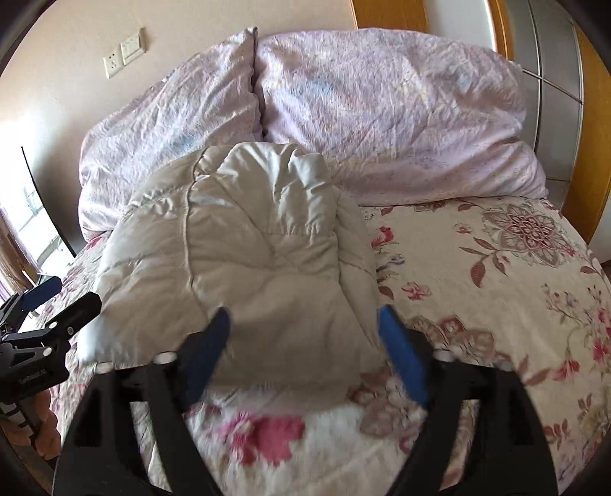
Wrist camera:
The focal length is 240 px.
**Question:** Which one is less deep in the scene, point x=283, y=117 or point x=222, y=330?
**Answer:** I'd say point x=222, y=330.

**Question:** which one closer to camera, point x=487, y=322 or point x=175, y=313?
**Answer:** Point x=175, y=313 is closest.

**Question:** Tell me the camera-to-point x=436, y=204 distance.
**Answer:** Looks like 12.8 inches.

